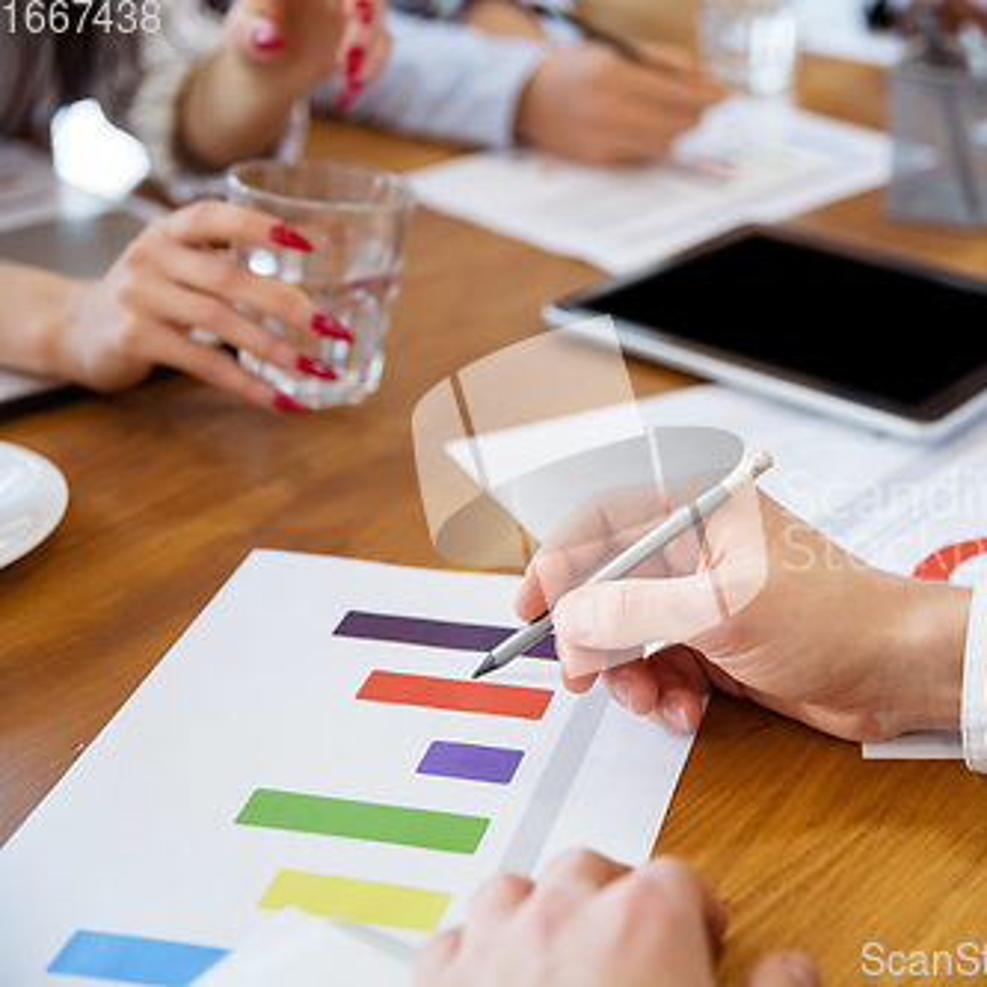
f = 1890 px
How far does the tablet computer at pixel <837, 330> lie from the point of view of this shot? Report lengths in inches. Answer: Around 32.6 inches.
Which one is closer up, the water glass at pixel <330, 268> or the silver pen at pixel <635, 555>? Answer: The silver pen is nearer.
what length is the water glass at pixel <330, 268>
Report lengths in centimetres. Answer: 9.8 centimetres, roughly.
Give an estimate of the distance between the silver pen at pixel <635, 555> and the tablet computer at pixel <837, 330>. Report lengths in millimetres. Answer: About 245 millimetres.
